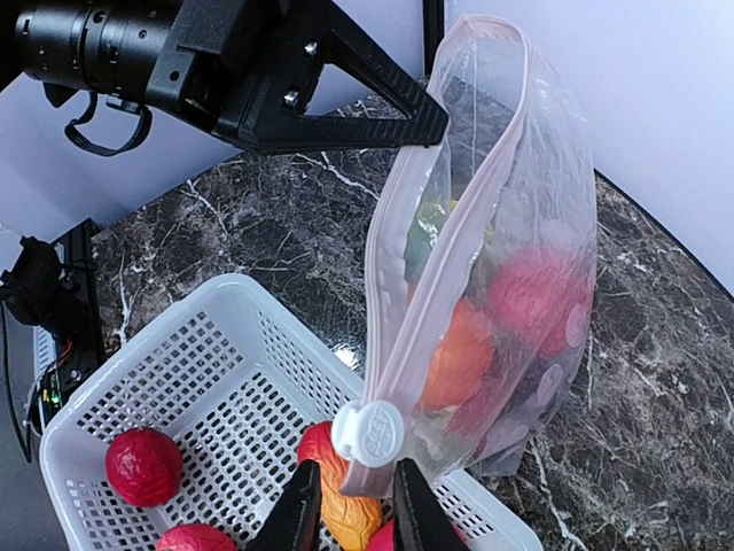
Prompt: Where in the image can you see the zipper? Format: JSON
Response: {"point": [458, 224]}

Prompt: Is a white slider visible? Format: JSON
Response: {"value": true}

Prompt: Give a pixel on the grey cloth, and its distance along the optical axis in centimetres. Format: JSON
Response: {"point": null, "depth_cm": null}

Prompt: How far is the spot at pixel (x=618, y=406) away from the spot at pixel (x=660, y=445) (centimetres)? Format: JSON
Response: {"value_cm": 6.5}

